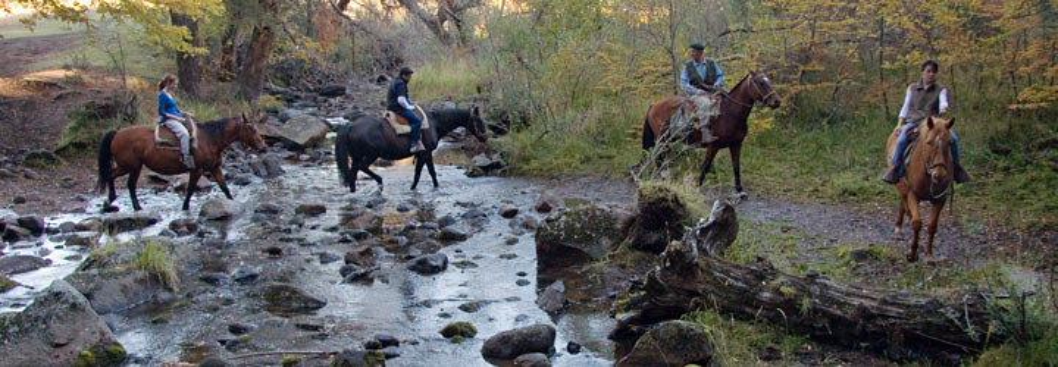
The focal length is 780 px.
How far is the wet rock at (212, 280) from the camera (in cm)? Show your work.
Edges: (199, 278), (229, 279)
True size ≈ 33.7 cm
Size in the image = √((229 - 199)² + (279 - 278)²) = 30 px
Depth = focal length × true size / size in the image = 780 × 33.7 / 30 = 876.2 cm
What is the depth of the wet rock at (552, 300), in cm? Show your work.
Edges: (555, 280), (555, 315)
True size ≈ 34.0 cm
Size in the image = 315 - 280 = 35 px
Depth = focal length × true size / size in the image = 780 × 34.0 / 35 = 757.7 cm
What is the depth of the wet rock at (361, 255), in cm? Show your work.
Edges: (344, 256), (378, 256)
True size ≈ 40.3 cm
Size in the image = 378 - 344 = 34 px
Depth = focal length × true size / size in the image = 780 × 40.3 / 34 = 924.5 cm
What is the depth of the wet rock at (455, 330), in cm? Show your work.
Edges: (438, 331), (478, 331)
True size ≈ 34.5 cm
Size in the image = 478 - 438 = 40 px
Depth = focal length × true size / size in the image = 780 × 34.5 / 40 = 672.8 cm
